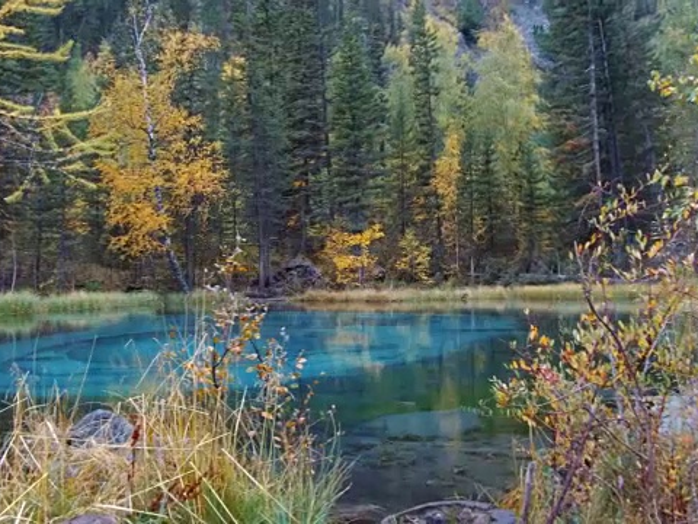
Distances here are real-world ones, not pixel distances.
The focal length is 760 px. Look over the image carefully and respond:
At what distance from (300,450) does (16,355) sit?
962 centimetres

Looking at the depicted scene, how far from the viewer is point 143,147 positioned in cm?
2254

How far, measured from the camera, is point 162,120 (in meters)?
22.1

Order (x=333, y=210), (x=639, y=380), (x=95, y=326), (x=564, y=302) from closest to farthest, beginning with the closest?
(x=639, y=380) → (x=95, y=326) → (x=564, y=302) → (x=333, y=210)

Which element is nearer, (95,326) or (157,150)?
(95,326)

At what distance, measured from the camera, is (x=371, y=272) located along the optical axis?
29.9 m

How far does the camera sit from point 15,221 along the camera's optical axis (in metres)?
27.3

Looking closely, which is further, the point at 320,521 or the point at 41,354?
the point at 41,354

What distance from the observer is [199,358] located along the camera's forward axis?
3816 millimetres

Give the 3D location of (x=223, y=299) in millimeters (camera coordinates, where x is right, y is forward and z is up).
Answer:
(-791, 4816, -233)

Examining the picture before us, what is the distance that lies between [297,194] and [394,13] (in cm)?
3500

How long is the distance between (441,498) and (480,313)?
1465cm

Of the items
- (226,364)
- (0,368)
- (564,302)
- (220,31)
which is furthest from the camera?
(220,31)

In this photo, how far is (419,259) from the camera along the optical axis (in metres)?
30.2

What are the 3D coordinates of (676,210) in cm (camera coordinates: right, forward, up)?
(118, 274, 19)

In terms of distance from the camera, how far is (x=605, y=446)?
10.4 ft

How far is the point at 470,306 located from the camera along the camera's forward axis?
867 inches

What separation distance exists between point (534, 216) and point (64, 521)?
1214 inches

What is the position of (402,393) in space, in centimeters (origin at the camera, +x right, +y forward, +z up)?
(63, 900, -155)

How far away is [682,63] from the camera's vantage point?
32.5m

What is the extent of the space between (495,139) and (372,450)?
30552 mm

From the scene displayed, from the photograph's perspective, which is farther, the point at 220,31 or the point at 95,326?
the point at 220,31

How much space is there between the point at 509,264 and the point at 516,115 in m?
8.47
